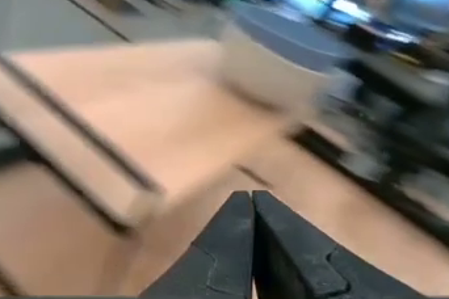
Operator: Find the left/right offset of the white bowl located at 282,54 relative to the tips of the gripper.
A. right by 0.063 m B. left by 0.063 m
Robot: A
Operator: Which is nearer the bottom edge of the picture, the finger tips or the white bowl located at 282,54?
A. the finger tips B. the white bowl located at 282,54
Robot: A
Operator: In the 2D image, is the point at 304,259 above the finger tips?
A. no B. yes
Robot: A
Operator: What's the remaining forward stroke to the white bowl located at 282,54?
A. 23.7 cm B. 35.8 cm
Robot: B
